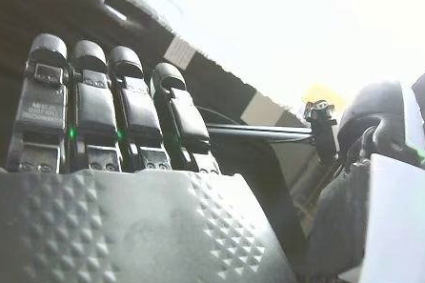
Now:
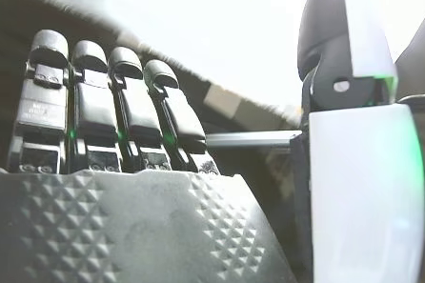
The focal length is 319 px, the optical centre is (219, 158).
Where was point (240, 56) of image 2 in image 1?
[258, 52]
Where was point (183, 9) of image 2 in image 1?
[210, 3]
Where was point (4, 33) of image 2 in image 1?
[59, 22]
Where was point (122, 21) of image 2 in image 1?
[156, 8]
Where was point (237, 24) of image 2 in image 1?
[257, 22]
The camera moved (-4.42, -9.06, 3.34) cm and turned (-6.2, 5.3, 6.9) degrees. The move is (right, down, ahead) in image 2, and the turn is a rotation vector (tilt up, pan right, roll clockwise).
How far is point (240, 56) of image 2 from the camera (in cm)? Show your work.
Match in image 1: (258, 52)
Lens distortion: small
Corrected for the turn = (258, 52) rotated by (6.2, -5.3, -6.9) degrees = (214, 10)
Shift in y = 10 - 56 = -46 px
Pixels from centre = 10 - 158 = -148 px
Depth = (focal length * move down - pixels from centre * move ahead) / shift = (319 * (-9.06) - (-148) * 3.34) / (-46) = (-2890.14 - (-494.32)) / (-46) = -2395.82 / (-46) = 52.1 cm
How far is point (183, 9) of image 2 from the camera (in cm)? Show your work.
Match in image 1: (210, 3)
Lens distortion: small
Corrected for the turn = (210, 3) rotated by (6.2, -5.3, -6.9) degrees = (157, -40)
Shift in y = -40 - 9 = -49 px
Pixels from centre = -40 - 158 = -198 px
Depth = (focal length * move down - pixels from centre * move ahead) / shift = (319 * (-9.06) - (-198) * 3.34) / (-49) = (-2890.14 - (-661.32)) / (-49) = -2228.82 / (-49) = 45.5 cm
